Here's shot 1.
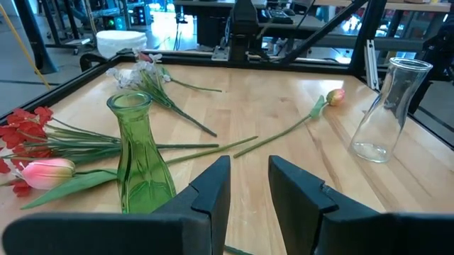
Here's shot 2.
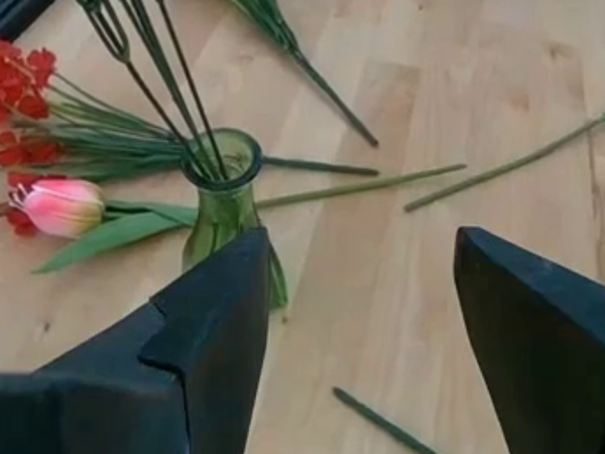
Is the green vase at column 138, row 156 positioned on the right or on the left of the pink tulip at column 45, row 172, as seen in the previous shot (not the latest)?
Right
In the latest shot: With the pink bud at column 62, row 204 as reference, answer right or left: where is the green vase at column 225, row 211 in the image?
Right
